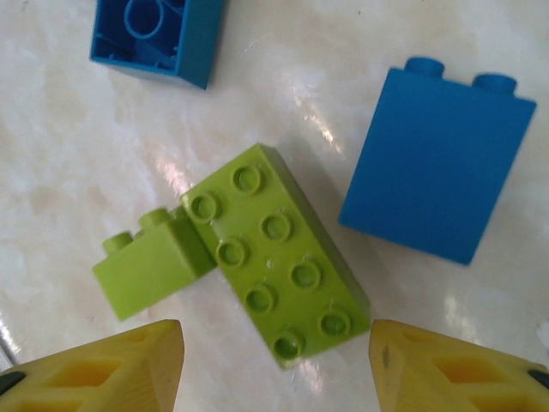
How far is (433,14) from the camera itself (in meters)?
0.100

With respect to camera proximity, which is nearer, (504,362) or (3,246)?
(504,362)

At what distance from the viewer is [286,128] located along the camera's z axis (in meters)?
0.115

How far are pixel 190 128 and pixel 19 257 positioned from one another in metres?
0.102

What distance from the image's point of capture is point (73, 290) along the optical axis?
0.145 meters

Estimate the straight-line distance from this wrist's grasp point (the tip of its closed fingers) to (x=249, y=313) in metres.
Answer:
0.011

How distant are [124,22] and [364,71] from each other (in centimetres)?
7.5

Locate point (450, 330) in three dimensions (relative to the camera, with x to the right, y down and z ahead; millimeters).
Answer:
(57, 39, 109)

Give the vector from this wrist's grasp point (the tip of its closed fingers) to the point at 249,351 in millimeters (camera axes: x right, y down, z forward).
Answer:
(-10, 18, 34)

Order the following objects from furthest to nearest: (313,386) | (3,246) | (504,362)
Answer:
(3,246), (313,386), (504,362)

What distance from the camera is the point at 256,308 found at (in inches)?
3.90

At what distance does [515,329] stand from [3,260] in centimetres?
20.6

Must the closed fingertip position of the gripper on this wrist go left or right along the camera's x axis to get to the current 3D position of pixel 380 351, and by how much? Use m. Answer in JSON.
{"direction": "right", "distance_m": 0.026}

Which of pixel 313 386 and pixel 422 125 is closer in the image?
pixel 422 125

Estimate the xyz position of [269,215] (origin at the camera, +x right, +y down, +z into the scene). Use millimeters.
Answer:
(-1, 2, 95)

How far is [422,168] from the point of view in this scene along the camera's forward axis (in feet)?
0.251

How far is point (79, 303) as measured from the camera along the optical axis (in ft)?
0.476

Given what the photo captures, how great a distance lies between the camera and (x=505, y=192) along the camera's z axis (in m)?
0.100

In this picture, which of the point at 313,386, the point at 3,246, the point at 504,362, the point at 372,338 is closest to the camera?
the point at 504,362

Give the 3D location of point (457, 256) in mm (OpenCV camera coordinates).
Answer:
(42, 11, 77)

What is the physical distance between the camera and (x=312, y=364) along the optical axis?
0.399ft

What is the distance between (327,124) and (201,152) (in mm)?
46

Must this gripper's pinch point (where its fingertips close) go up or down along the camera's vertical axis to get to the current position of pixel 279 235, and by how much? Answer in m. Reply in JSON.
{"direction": "up", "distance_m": 0.028}

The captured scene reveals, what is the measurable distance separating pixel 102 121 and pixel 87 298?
75 mm

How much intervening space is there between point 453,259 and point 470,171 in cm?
2.0

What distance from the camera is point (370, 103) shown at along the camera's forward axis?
0.107 meters

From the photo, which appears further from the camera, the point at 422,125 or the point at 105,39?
the point at 105,39
